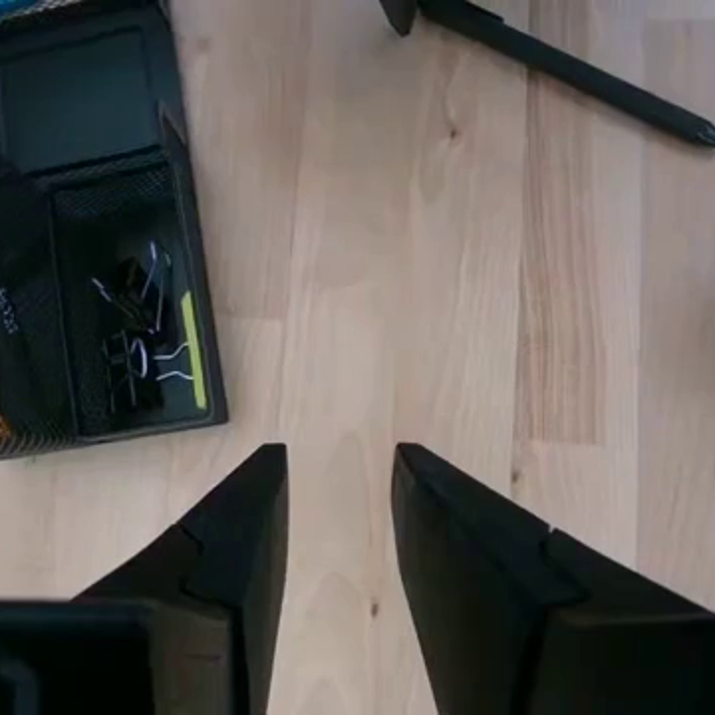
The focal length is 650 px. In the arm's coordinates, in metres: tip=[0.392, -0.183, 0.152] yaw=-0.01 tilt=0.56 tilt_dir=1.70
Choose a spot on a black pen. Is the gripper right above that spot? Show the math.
Black pen: at (648, 108)
Spot straight below the gripper: (325, 488)
Offset right in the image ≈ 0.136 m
Offset up in the image ≈ 0.151 m
Image right, in the arm's axes = (cos(yaw), sin(yaw)) = (cos(-0.01), sin(-0.01)) = (1.000, -0.010)
Image up, in the arm's axes = (-sin(yaw), cos(yaw)) = (0.010, 1.000)
Move = offset right × image right + offset up × image up = 0.136 × (1.000, -0.010) + 0.151 × (0.010, 1.000) = (0.138, 0.150) m
Target = tip + move = (0.392, -0.183) + (0.138, 0.150) = (0.530, -0.033) m
Distance to move = √(0.138² + 0.150²) = 0.204 m
Lined up (within 0.02 m)? 0.204 ≥ 0.02, so no
